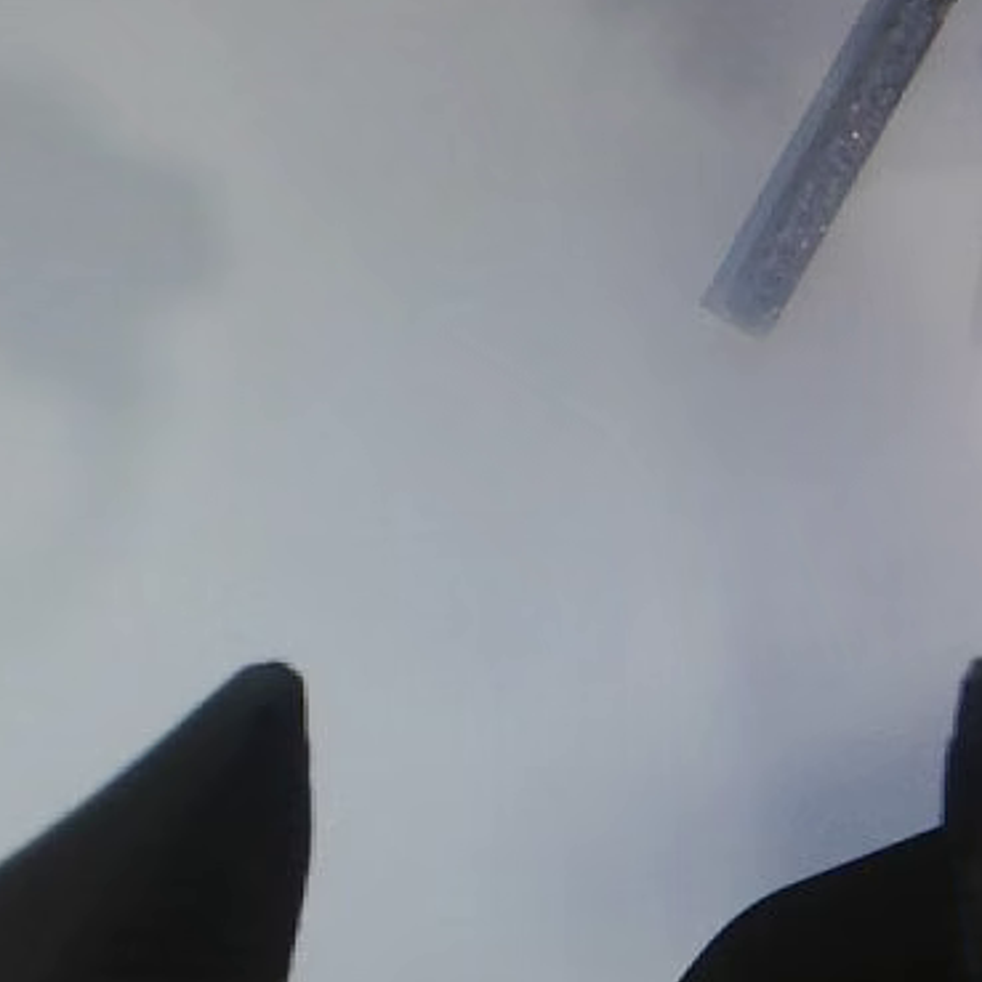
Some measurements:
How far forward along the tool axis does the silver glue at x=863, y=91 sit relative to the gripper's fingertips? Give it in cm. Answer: 23.4 cm
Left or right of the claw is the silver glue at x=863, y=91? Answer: Right
